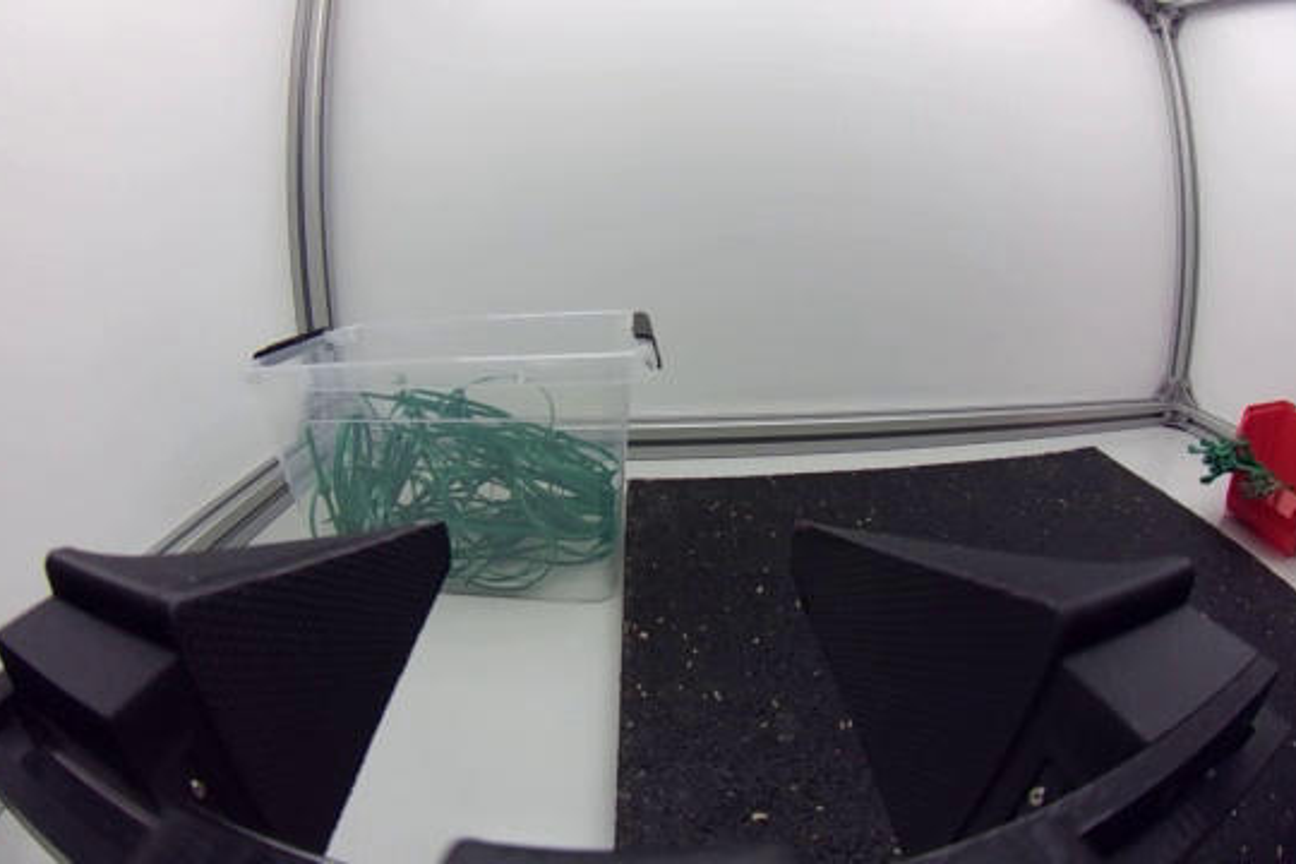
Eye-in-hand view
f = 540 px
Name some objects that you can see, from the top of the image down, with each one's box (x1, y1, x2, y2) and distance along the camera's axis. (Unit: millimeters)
- clear plastic bin: [250, 312, 660, 600]; 309 mm
- green cable: [305, 389, 619, 590]; 327 mm

